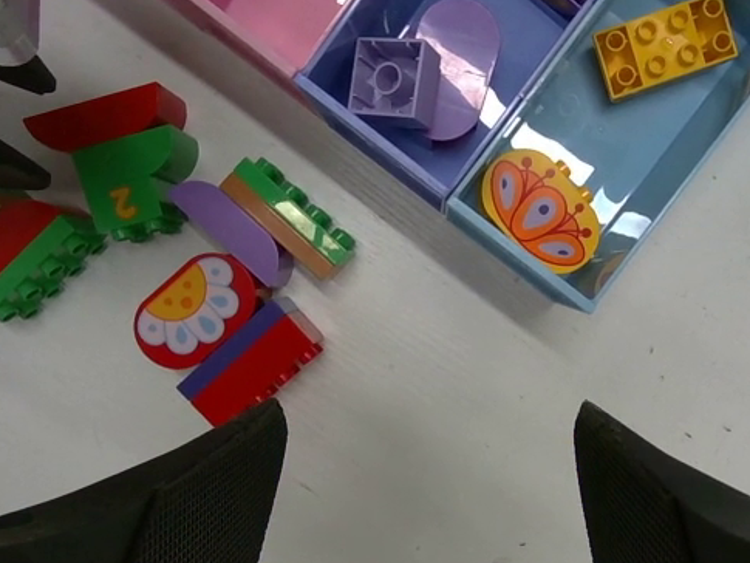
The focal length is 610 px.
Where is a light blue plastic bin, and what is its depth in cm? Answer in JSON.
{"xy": [633, 149], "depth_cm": 30.9}
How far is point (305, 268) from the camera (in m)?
0.31
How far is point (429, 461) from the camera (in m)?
0.33
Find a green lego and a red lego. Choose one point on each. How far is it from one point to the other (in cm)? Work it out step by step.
Green lego: pixel (129, 175), depth ≈ 27.6 cm
Red lego: pixel (90, 122), depth ≈ 27.3 cm
Gap across the image ≈ 2.8 cm
Depth gap = 27.6 - 27.3 = 0.3 cm
Distance = sqrt(gap across the image^2 + depth gap^2) = sqrt(2.8^2 + 0.3^2) = 2.8 cm
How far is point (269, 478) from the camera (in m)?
0.14
